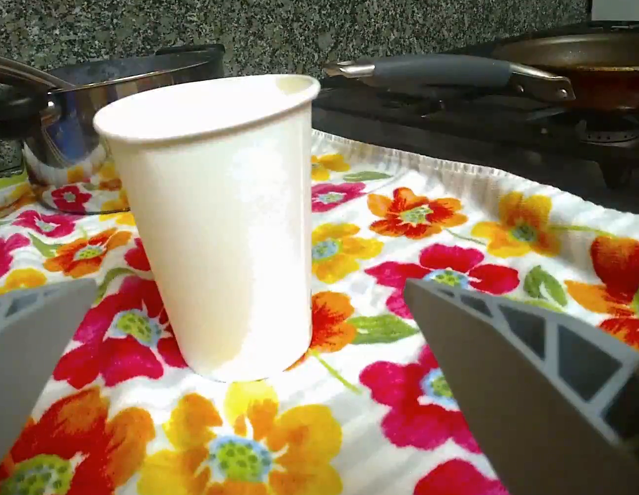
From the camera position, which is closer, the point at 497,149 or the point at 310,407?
the point at 310,407

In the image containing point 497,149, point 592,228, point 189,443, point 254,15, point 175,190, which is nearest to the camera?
point 175,190

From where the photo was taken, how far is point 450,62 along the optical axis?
32.3 cm

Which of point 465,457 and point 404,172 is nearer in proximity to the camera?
point 465,457

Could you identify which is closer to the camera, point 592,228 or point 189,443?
point 189,443

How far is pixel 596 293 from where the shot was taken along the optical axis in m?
0.222

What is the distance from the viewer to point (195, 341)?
188 mm

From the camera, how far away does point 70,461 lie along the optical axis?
159mm

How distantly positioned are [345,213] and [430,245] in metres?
0.064

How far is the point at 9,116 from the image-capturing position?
0.269 meters

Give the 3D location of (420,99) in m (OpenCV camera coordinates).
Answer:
(0.110, -0.150, 0.495)

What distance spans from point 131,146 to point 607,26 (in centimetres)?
118.4

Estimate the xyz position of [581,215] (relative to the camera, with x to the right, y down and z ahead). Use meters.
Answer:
(0.133, -0.014, 0.248)

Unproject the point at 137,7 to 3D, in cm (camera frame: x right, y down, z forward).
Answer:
(-22.4, -29.7, 53.6)

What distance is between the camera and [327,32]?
711 mm

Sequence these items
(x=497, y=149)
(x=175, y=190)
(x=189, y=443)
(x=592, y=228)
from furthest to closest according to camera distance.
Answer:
(x=497, y=149)
(x=592, y=228)
(x=189, y=443)
(x=175, y=190)

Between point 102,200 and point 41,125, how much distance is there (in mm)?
78

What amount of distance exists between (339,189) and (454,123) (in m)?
0.133

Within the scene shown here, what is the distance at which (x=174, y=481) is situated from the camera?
0.499ft

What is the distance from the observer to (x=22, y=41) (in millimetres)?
474

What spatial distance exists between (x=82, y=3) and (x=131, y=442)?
533 millimetres

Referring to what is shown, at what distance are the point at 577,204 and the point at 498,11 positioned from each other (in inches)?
32.88

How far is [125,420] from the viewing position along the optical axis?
0.174m
